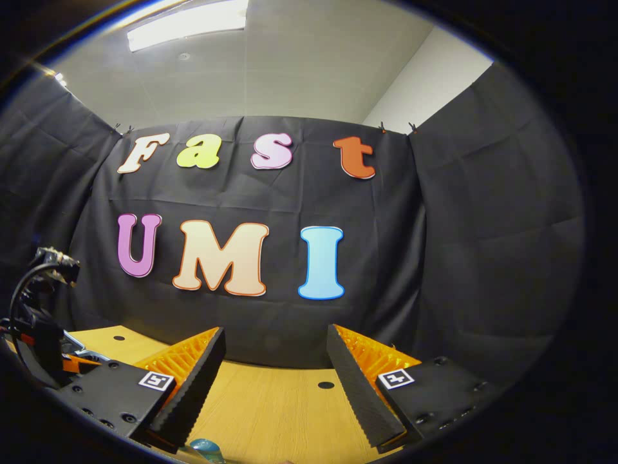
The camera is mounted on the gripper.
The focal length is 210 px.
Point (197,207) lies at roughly 0.781 meters from the camera.
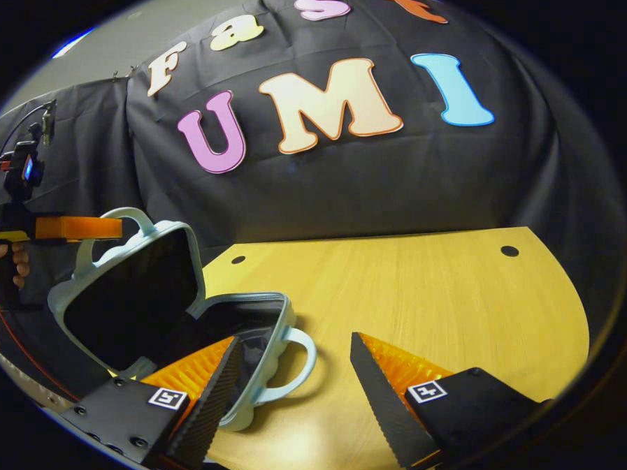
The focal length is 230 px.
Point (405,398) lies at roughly 0.065 meters from the camera.
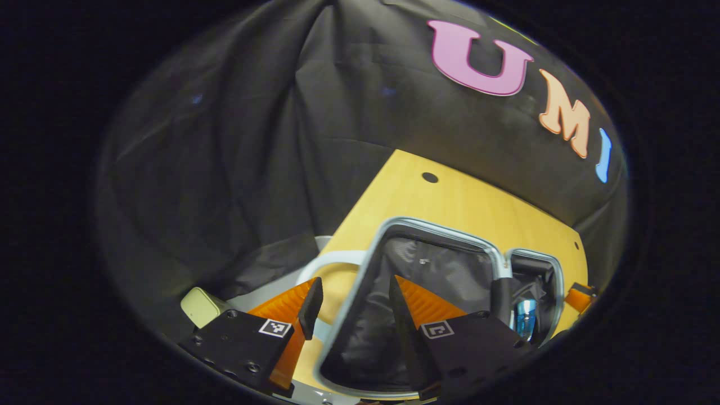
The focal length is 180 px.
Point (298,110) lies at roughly 0.516 meters from the camera.
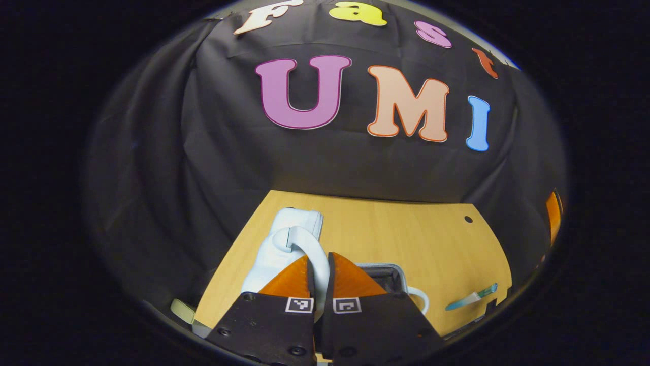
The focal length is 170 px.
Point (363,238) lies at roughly 0.517 meters from the camera.
